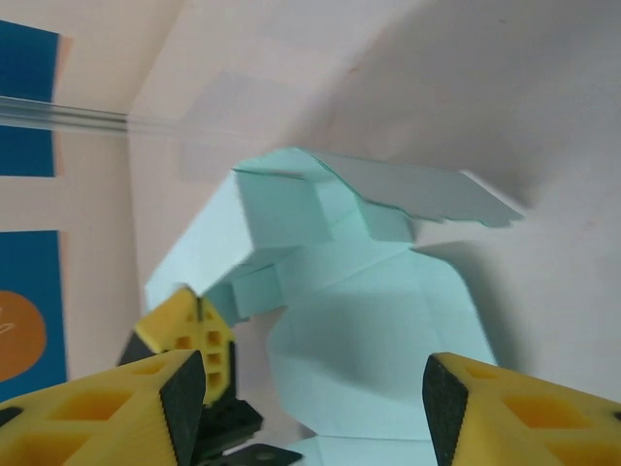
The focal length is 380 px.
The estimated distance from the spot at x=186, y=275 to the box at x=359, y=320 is 11 centimeters.
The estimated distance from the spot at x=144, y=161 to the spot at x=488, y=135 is 65 centimeters.
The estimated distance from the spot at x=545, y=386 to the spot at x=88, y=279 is 85 centimeters.
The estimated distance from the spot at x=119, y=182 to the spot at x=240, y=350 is 59 centimeters.
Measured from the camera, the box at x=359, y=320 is 25 centimeters away.
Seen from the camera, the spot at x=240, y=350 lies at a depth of 40 centimeters.
